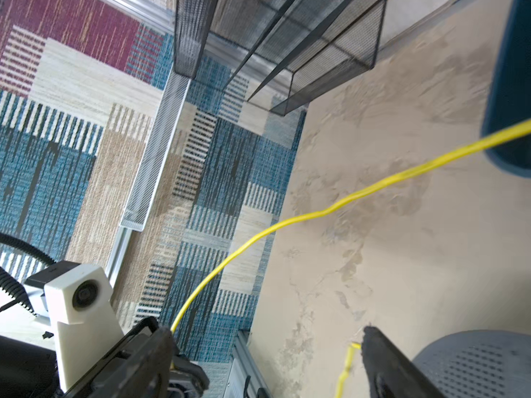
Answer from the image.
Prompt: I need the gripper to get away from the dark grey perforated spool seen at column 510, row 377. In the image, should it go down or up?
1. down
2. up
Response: 2

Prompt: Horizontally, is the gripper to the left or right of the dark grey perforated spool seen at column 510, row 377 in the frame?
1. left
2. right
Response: 1

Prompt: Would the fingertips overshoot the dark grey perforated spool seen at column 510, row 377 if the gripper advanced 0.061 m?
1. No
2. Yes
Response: 2

